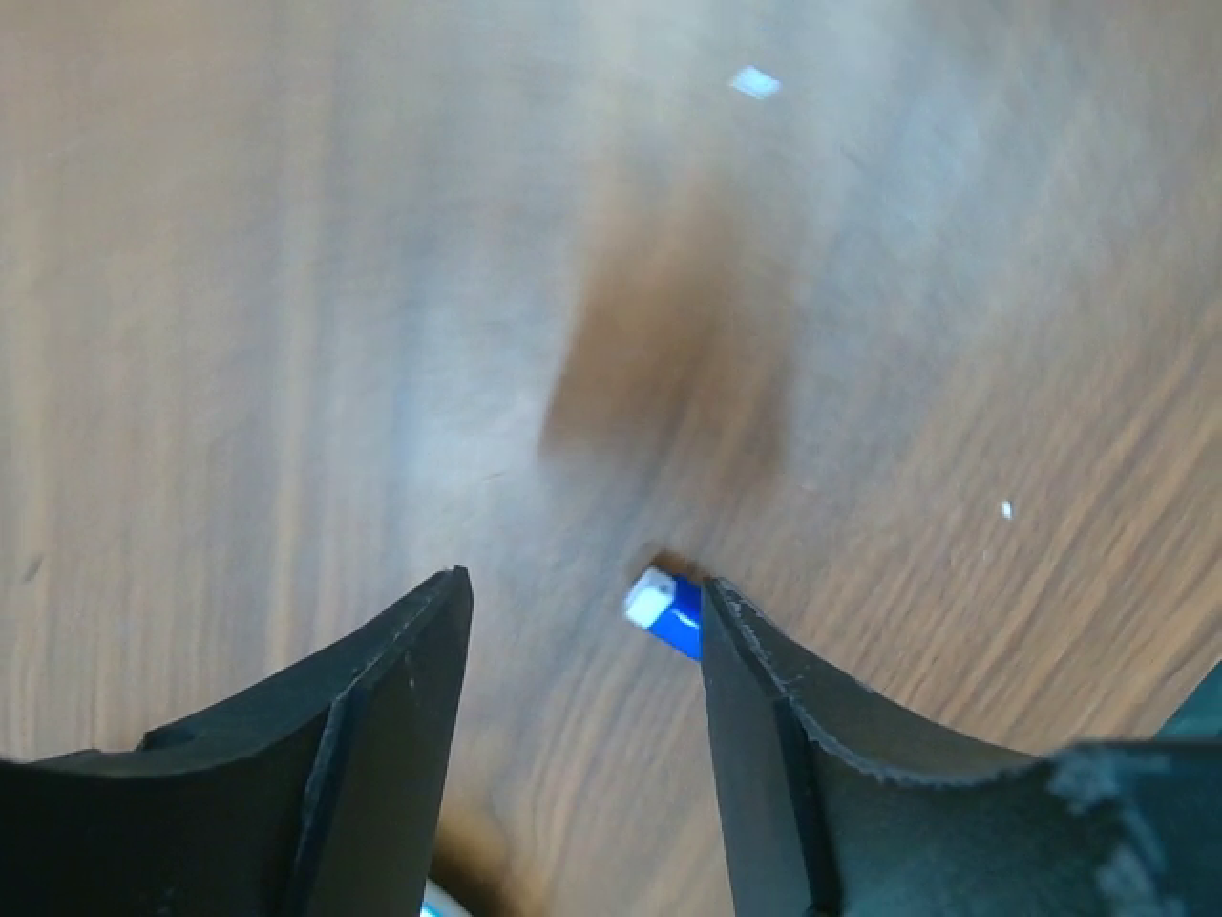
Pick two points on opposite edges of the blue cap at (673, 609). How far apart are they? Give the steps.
Physical span ≈ 1.6 cm
Endpoints: (657, 637), (691, 581)
Span in the image = sqrt((691 - 657)^2 + (637 - 581)^2) = 66 px
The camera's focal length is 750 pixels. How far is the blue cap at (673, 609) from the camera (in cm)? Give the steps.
Depth = focal length * physical span / span in the image = 750 * 1.6 / 66 = 18.2 cm
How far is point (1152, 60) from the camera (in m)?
0.136
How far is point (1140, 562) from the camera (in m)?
0.178
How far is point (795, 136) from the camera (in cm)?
14.7
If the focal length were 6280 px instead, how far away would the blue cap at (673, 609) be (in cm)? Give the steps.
Depth = focal length * physical span / span in the image = 6280 * 1.6 / 66 = 152.2 cm
